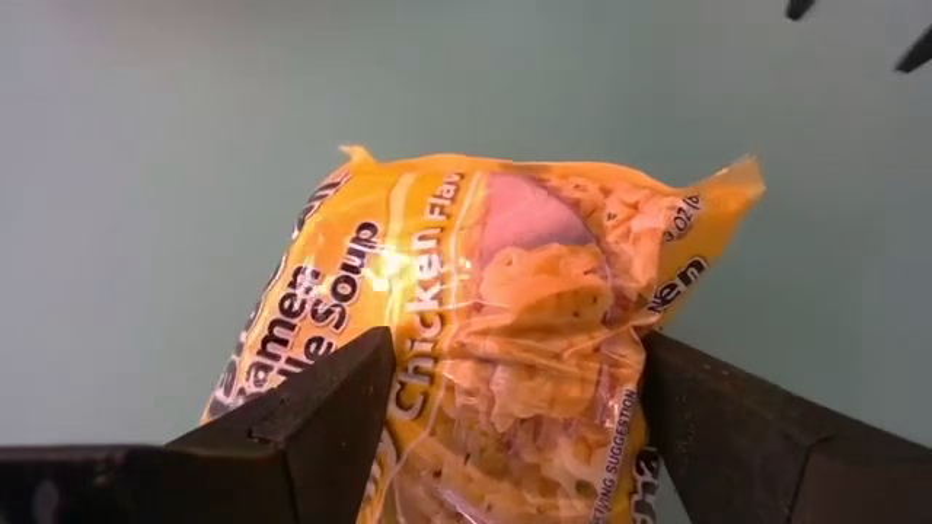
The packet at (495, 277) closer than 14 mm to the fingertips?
no
